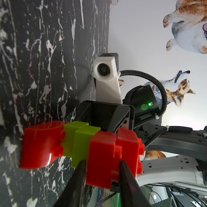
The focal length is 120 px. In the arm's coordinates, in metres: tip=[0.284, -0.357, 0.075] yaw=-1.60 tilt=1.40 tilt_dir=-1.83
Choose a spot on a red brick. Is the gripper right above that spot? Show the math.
Red brick: at (102, 152)
Going straight down, the gripper lands at: (49, 156)
Offset right in the picture ≈ 0.003 m
Offset up in the picture ≈ 0.017 m
Picture right, in the arm's axes = (cos(yaw), sin(yaw)) = (cos(-1.60), sin(-1.60)) = (-0.029, -1.000)
Picture up, in the arm's axes = (-sin(yaw), cos(yaw)) = (1.000, -0.029)
Move = offset right × picture right + offset up × picture up = 0.003 × (-0.029, -1.000) + 0.017 × (1.000, -0.029) = (0.017, -0.003) m
Goal = tip + move = (0.284, -0.357) + (0.017, -0.003) = (0.301, -0.360) m
Distance to move = √(0.017² + (-0.003)²) = 0.017 m
Lined up (within 0.02 m)? 0.017 < 0.02, so yes
